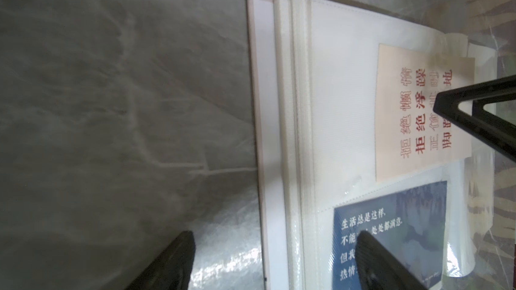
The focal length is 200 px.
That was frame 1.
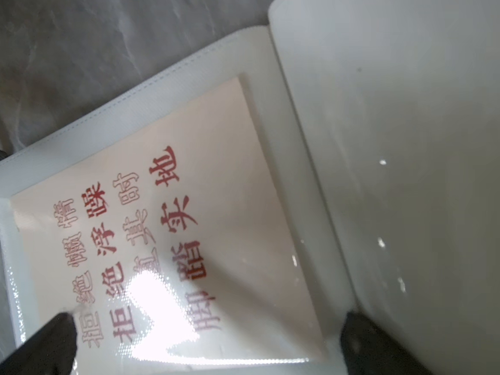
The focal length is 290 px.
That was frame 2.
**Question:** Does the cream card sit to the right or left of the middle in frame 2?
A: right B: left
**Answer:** B

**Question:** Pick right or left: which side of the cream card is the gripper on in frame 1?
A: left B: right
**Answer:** A

